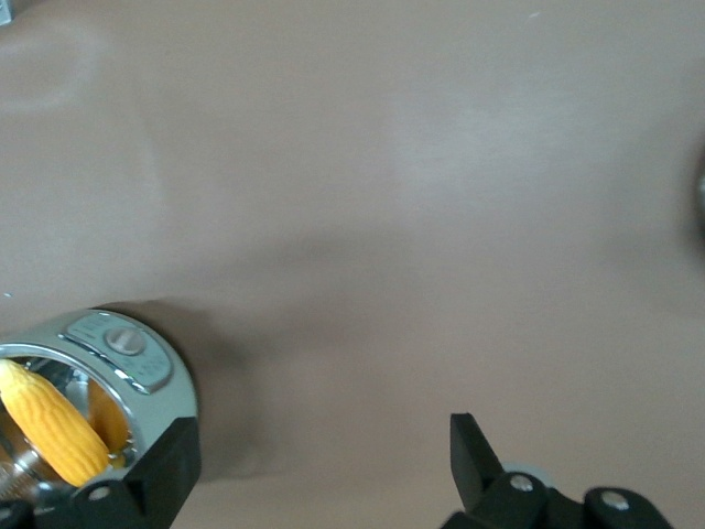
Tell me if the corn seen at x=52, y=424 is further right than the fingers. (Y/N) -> N
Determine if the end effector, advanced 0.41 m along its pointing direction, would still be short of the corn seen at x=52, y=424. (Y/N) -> N
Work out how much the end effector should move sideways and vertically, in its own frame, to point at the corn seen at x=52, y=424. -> left: 0.297 m, down: 0.133 m
